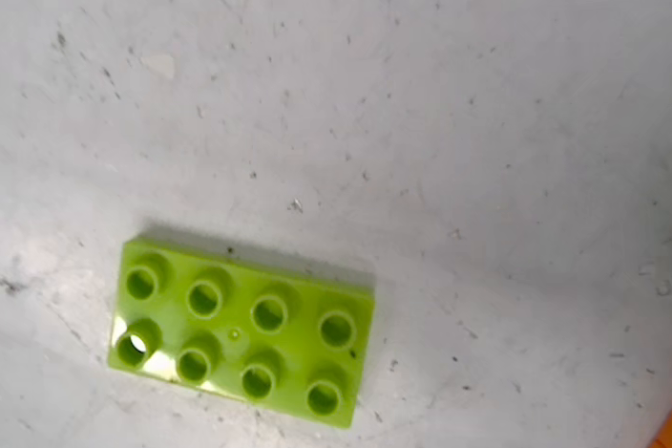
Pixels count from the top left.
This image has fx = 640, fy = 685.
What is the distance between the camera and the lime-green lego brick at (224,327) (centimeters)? 15.5 cm
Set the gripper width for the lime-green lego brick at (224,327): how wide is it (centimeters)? 3.1 cm
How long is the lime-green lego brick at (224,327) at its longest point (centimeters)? 6.1 cm
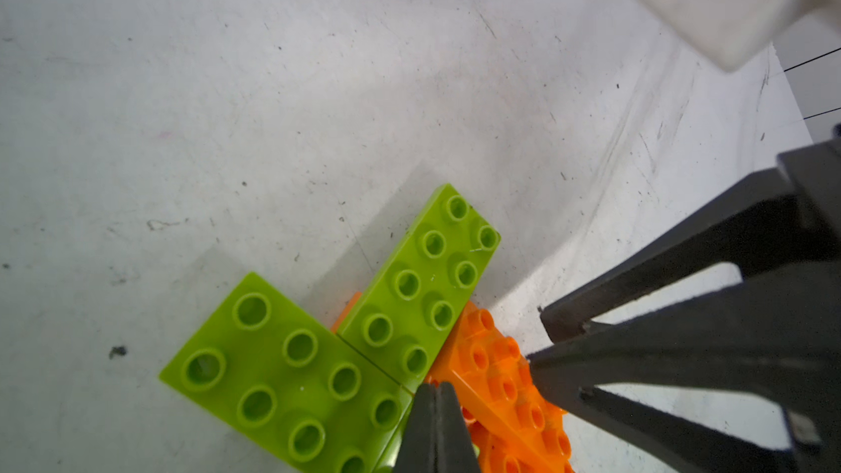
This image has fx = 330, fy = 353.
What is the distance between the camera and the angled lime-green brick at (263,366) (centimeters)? 8.8 cm
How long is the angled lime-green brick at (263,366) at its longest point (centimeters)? 5.9 cm
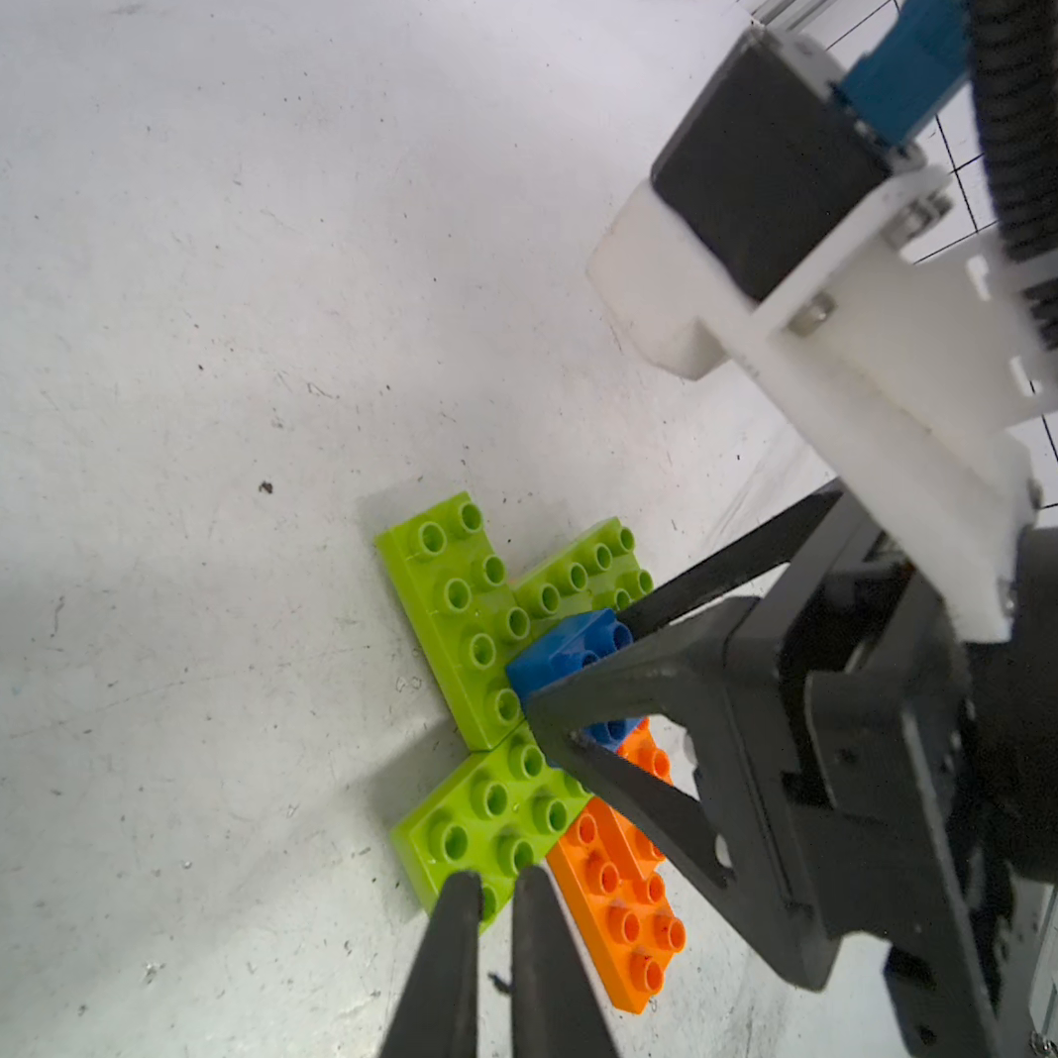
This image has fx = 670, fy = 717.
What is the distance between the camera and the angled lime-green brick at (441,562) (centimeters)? 18.7 cm
